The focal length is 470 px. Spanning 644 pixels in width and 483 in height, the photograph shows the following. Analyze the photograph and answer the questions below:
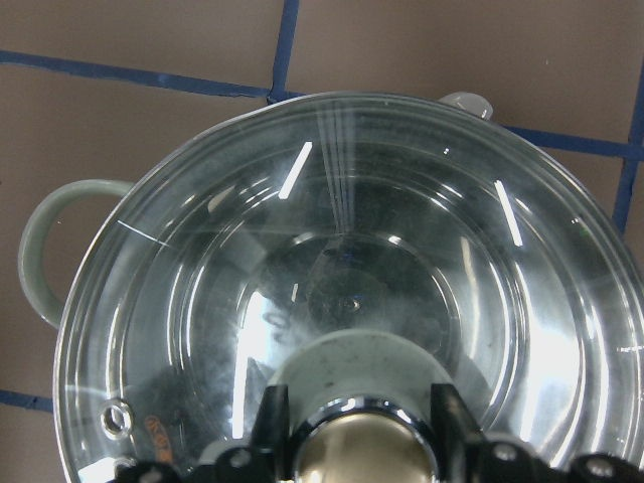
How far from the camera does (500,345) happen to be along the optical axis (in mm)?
250

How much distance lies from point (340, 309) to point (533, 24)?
0.226m

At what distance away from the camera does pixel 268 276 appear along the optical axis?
0.261 m

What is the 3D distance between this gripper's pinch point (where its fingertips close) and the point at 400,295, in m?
0.119

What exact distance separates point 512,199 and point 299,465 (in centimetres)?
13.7

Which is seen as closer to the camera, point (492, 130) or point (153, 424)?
point (492, 130)

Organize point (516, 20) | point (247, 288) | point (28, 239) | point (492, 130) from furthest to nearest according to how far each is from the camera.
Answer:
point (516, 20) → point (247, 288) → point (28, 239) → point (492, 130)

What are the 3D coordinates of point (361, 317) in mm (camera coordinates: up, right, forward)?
(-44, 22, 273)

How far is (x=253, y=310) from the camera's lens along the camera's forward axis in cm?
26.2

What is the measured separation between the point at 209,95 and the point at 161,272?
0.502ft

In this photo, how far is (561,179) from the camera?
0.597 ft

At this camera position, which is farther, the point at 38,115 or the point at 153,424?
the point at 38,115

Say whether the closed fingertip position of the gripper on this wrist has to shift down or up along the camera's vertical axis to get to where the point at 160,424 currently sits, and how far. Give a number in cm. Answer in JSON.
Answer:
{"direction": "down", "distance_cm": 2.7}

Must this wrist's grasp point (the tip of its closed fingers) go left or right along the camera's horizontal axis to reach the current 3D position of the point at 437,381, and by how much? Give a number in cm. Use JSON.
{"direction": "right", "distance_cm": 2.4}

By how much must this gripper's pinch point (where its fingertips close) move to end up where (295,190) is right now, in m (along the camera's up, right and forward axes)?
(0.082, -0.026, 0.065)

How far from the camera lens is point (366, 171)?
216mm

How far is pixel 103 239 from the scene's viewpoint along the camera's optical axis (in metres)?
0.187

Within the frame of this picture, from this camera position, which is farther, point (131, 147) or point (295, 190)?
point (131, 147)

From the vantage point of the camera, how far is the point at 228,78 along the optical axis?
0.315 metres

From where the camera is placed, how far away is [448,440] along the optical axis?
5.19 inches

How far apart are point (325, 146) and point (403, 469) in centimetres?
12.8

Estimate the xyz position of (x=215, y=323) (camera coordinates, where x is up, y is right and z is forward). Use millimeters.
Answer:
(-44, -58, 252)

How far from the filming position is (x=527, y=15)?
30.7cm

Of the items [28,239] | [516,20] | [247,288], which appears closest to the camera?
[28,239]

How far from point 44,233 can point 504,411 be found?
0.239m

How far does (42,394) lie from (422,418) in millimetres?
310

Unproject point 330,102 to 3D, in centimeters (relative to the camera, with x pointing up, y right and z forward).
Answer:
(5.4, 0.2, 18.0)
